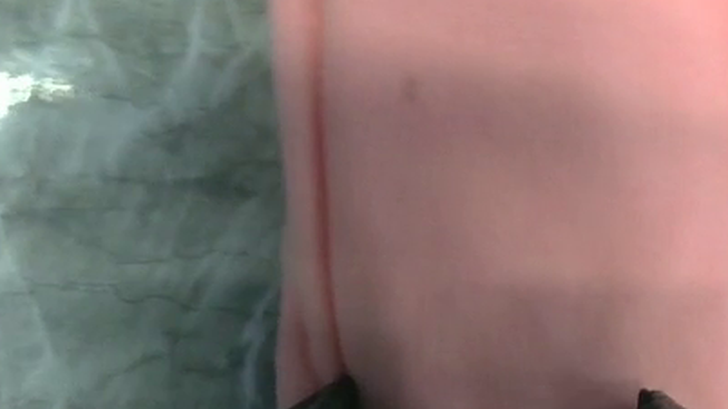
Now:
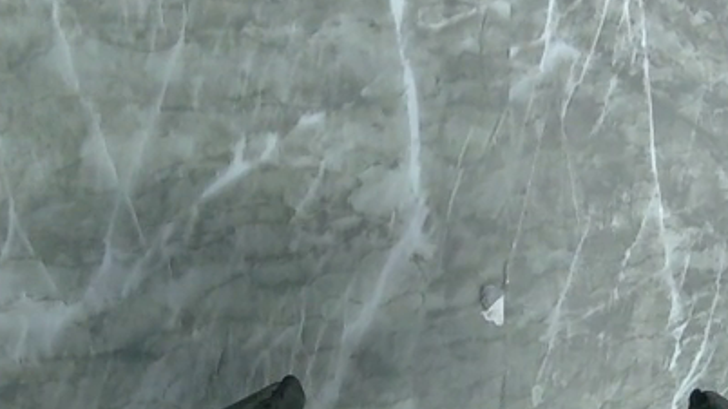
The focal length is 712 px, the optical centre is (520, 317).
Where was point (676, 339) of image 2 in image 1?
out of view
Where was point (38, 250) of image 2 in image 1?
[104, 28]
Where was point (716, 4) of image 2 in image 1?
out of view
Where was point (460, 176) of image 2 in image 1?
hidden
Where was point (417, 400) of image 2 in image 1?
hidden
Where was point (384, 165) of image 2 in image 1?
out of view
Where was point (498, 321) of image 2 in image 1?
hidden
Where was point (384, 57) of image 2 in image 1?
out of view
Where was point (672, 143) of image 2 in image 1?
out of view
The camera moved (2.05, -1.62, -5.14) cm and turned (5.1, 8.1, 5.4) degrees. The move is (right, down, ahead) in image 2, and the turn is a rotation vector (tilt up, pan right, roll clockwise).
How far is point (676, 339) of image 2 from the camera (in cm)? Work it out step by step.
In image 1: out of view, so can't triangulate
Depth ~ 30.4 cm
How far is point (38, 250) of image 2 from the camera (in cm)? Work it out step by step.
In image 1: (104, 28)
Lens distortion: small
With the camera's turn undone = (104, 28) rotated by (-5.1, -8.1, -5.4) degrees = (-53, 122)
Disparity in y = 122 - 250 = -128 px
Pixels from centre = 122 - 317 = -195 px
Depth = (focal length * move down - pixels from centre * move ahead) / disparity = (712 * (-1.62) - (-195) * (-5.14)) / (-128) = (-1153.44 - 1002.3) / (-128) = -2155.74 / (-128) = 16.8 cm
